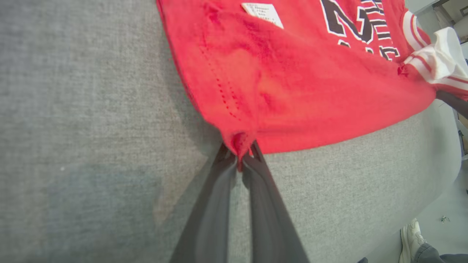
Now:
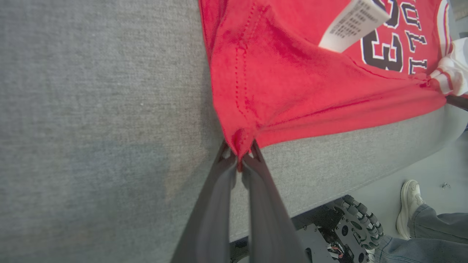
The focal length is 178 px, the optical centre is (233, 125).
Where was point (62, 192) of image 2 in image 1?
out of view
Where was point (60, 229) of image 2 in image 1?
out of view
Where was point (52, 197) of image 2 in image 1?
out of view
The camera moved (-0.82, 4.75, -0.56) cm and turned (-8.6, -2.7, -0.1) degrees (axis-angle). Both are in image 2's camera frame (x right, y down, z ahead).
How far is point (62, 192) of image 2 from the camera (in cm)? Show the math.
Match in image 1: out of view, so can't triangulate
Depth: about 7.5 cm
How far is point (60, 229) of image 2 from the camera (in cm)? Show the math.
Match in image 1: out of view, so can't triangulate
Depth: about 7.6 cm
